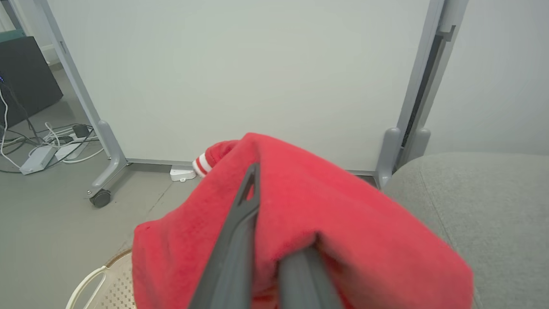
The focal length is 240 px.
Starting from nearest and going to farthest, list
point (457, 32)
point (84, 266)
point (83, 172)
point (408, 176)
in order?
point (408, 176)
point (457, 32)
point (84, 266)
point (83, 172)

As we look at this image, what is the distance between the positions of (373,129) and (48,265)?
1.003m

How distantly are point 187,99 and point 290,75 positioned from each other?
0.319 m

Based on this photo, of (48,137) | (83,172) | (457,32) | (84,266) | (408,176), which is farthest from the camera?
(48,137)

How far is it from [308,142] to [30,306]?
849 mm

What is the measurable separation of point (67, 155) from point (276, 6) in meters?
1.142

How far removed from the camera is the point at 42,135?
3.933ft

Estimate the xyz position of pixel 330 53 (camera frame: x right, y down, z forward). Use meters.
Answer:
(0.135, -0.247, 0.577)

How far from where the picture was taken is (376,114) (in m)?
0.653

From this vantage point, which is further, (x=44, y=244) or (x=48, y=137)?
(x=48, y=137)

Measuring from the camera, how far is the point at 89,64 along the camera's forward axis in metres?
0.675

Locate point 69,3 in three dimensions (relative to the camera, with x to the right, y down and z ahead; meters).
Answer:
(-0.544, -0.401, 0.581)

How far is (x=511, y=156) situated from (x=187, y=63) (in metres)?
0.724

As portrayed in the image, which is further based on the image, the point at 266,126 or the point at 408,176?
the point at 266,126

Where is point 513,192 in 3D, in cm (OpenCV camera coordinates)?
(30.5, 4.9, 29.3)

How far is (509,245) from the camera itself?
0.239m

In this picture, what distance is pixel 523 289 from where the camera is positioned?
20.4 centimetres

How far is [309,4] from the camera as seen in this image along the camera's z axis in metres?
0.523

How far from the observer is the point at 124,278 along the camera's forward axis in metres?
0.478

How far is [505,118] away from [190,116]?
2.883 ft

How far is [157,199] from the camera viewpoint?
809 mm

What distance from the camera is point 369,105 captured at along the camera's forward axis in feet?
2.103

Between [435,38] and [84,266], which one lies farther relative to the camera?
[84,266]
